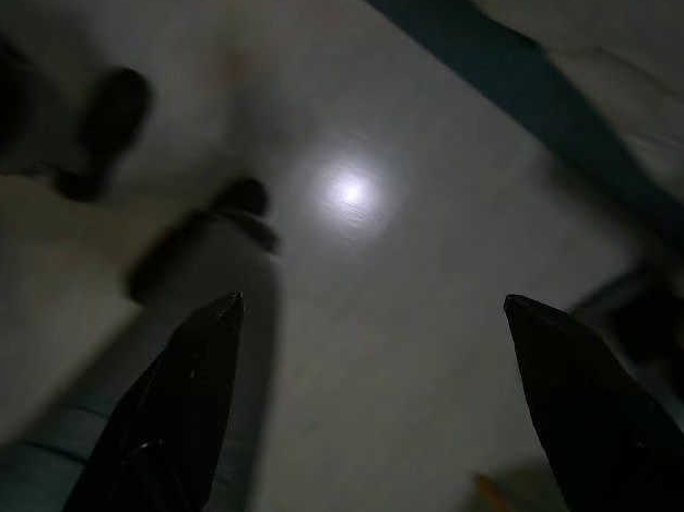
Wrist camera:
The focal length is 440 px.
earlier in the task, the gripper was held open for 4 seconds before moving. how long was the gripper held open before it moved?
it was held open for 4 seconds.
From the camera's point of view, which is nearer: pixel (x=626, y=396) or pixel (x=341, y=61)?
pixel (x=626, y=396)
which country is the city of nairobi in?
nairobi is in kenya.
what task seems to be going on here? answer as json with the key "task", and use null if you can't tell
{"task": null}
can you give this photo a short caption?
dim, blurry view past gripper jaws
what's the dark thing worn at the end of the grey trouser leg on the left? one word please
shoe
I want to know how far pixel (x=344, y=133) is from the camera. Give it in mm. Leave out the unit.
609
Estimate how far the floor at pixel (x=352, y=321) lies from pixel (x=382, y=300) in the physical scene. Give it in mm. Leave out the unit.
56
